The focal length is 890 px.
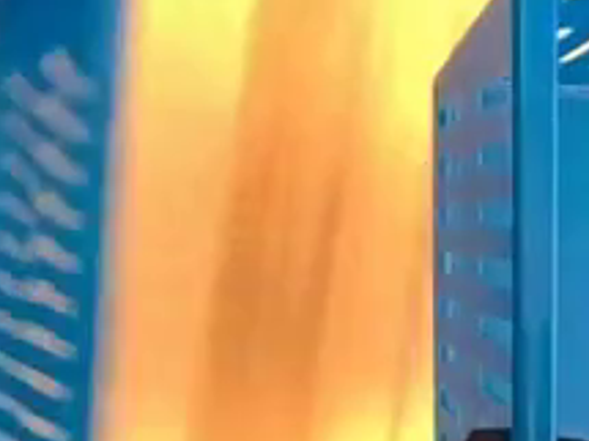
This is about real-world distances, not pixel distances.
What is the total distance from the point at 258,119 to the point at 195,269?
1.47 inches

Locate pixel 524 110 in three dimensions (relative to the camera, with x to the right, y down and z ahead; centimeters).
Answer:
(2.3, -1.1, 8.7)

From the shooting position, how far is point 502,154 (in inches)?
3.63

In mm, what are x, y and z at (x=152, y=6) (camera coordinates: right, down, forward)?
(-29, -45, 203)

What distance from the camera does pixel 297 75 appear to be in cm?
21.5

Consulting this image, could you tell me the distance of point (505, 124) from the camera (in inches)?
3.64

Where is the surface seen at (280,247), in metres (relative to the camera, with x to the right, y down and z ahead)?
(-0.002, 0.007, 0.213)

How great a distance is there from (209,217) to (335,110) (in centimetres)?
4.0

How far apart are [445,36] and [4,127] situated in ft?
0.35

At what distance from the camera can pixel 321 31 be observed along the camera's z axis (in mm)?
217

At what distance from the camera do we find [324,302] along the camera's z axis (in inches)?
8.54

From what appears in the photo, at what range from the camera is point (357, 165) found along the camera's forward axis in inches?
8.66

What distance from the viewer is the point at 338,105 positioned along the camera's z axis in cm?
21.8

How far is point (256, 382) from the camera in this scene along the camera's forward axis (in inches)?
8.29

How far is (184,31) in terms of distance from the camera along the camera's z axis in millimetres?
206

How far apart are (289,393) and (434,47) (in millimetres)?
93

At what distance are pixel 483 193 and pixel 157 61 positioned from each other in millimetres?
116
